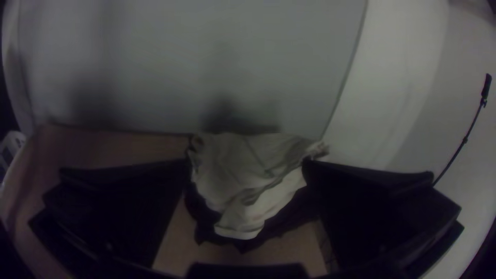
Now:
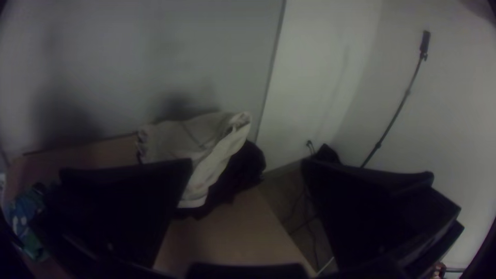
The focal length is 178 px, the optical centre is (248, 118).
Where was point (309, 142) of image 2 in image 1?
hidden
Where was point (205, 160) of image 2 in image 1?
[271, 189]
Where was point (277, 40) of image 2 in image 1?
[350, 65]
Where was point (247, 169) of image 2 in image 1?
[311, 205]
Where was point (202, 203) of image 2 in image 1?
[253, 236]
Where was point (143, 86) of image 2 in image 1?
[203, 86]
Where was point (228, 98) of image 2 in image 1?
[291, 118]
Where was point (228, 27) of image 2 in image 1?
[304, 41]
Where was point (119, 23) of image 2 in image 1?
[186, 13]
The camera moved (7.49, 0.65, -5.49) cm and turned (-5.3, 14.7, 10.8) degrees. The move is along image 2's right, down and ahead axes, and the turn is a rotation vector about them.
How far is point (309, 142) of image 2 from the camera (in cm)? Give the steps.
In image 1: hidden, so can't triangulate
Estimated depth ≈ 149.9 cm
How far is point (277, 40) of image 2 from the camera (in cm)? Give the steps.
In image 1: (350, 65)
Lens distortion: too large to triangulate
Estimated depth ≈ 76.3 cm
